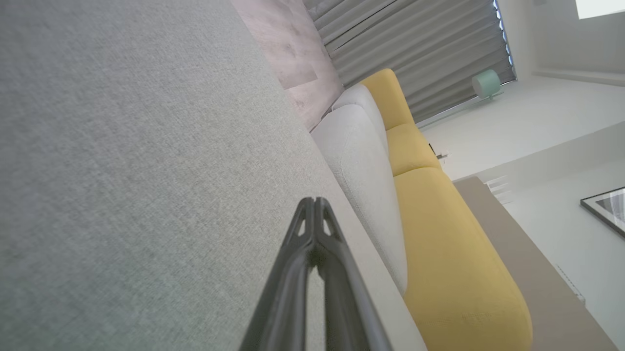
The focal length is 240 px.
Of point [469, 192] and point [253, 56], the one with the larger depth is point [469, 192].
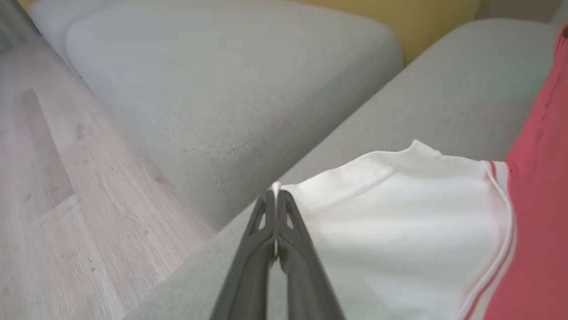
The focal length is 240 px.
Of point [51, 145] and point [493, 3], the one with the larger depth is point [51, 145].
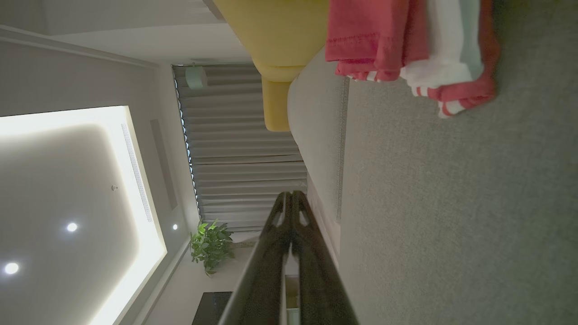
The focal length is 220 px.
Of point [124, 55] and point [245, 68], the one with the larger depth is point [245, 68].
